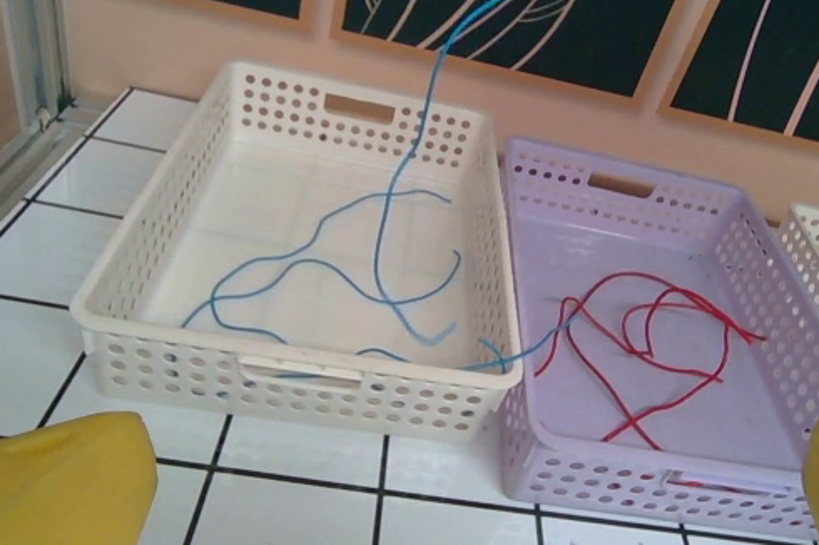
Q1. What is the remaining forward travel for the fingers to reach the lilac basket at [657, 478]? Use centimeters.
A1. About 21.0 centimeters along the axis.

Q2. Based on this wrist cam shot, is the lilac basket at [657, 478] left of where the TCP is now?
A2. no

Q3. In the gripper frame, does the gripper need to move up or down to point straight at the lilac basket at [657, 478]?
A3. To aim directly at the lilac basket at [657, 478], the end effector must shift, in its own frame, down.

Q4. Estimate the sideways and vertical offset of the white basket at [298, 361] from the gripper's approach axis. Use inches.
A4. Move 3.8 inches to the left and 6.6 inches down.

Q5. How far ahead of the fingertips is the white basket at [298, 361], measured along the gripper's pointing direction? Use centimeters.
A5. 21.9 centimeters from the fingertips.

